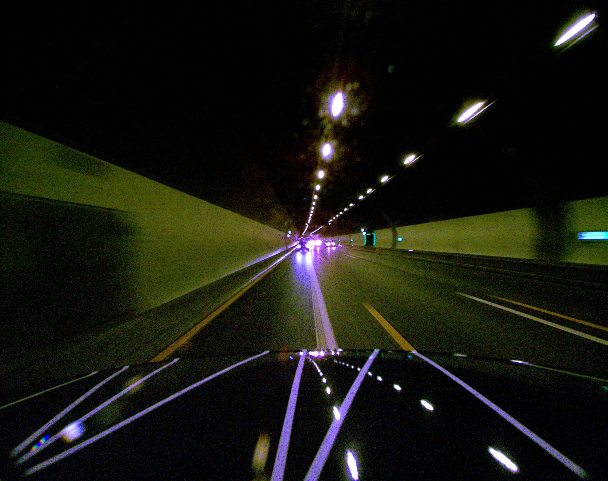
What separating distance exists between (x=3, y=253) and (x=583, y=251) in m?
18.3

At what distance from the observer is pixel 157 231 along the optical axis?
5458mm

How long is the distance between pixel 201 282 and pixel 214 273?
104 cm

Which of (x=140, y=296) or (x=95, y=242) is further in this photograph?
(x=140, y=296)

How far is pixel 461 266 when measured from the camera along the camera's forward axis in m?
10.4

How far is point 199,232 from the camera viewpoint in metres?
7.57

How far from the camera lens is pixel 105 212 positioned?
403 cm

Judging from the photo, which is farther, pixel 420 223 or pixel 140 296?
pixel 420 223

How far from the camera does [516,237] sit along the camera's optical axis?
13282 millimetres

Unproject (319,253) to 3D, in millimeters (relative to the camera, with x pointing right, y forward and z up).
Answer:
(1602, 23994, -1212)

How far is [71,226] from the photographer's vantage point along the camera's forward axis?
342 centimetres

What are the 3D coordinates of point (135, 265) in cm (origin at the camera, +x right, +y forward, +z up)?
(-373, 469, -50)

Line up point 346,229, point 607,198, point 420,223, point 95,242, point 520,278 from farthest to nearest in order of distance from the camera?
point 346,229
point 420,223
point 607,198
point 520,278
point 95,242

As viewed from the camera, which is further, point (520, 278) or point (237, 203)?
point (237, 203)

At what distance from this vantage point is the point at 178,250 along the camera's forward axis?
630 cm

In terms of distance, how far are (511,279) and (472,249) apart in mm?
11026

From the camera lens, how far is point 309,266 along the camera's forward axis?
12836 millimetres

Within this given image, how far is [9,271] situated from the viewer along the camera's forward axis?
2714mm

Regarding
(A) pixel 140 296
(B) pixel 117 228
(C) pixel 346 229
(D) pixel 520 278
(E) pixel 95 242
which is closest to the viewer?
(E) pixel 95 242

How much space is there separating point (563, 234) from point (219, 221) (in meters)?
16.9

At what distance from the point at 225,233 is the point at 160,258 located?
4.58 metres

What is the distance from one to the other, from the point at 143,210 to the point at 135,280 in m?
1.59

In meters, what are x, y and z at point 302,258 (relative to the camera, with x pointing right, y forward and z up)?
(-0.25, 19.92, -1.46)
